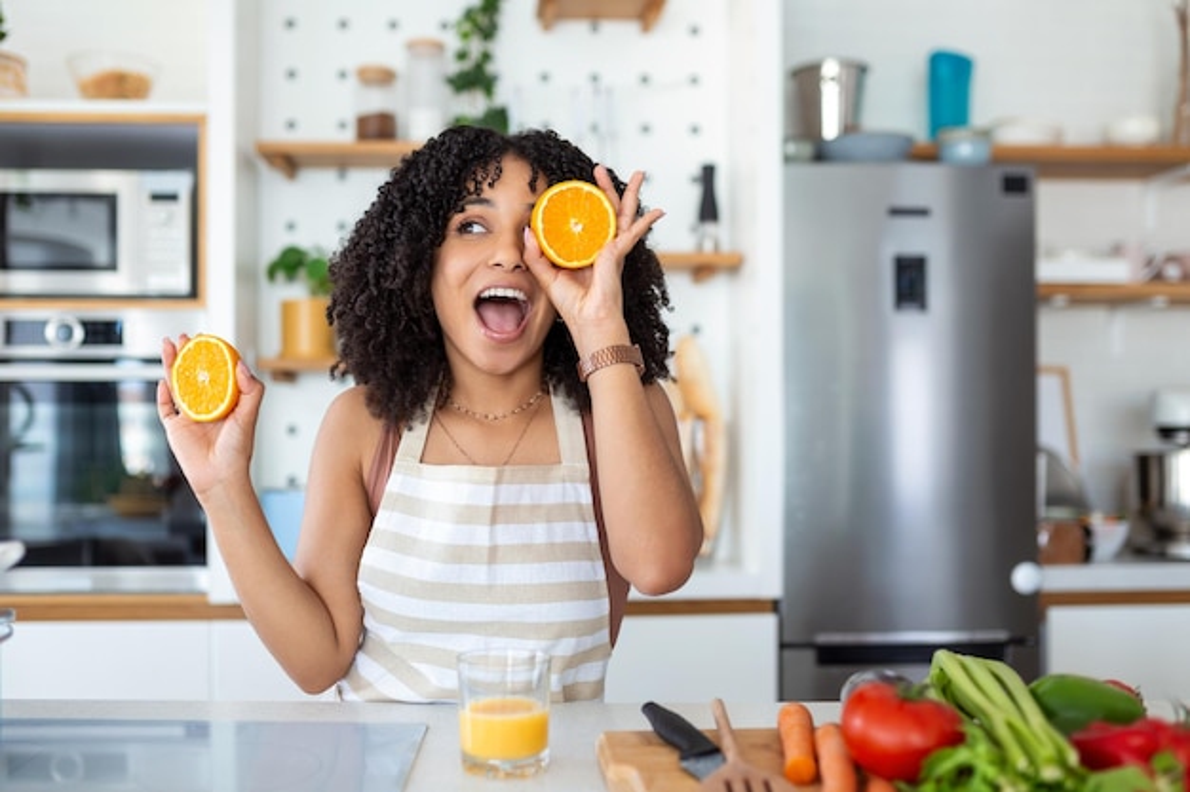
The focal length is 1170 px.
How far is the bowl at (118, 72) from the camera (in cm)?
295.3
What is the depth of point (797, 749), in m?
1.040
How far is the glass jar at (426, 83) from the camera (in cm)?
311.1
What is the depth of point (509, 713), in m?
1.041
